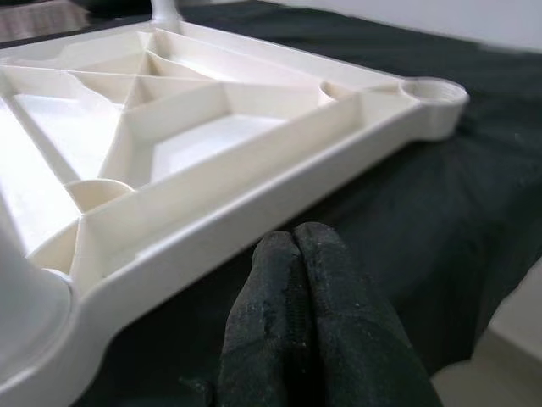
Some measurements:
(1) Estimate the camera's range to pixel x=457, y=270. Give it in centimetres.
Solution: 19.4 cm
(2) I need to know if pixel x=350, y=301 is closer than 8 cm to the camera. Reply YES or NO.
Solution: YES
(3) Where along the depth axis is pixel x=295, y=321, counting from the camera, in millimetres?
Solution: 60 mm
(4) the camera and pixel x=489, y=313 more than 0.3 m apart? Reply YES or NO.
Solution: NO
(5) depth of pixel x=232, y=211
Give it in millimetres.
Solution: 158 mm
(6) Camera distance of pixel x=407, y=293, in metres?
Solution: 0.183 m
